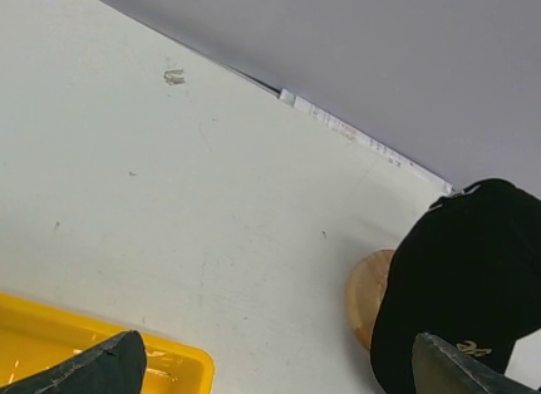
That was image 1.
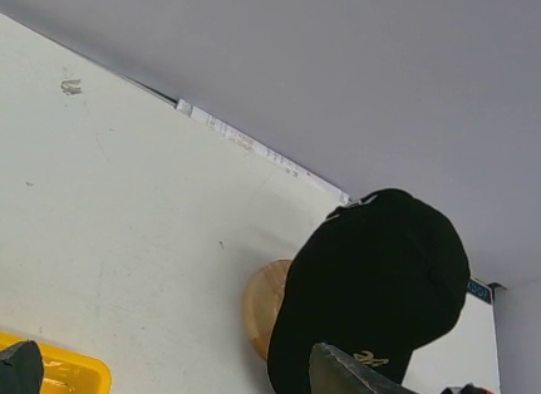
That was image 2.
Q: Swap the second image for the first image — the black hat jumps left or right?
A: right
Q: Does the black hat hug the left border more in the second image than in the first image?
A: yes
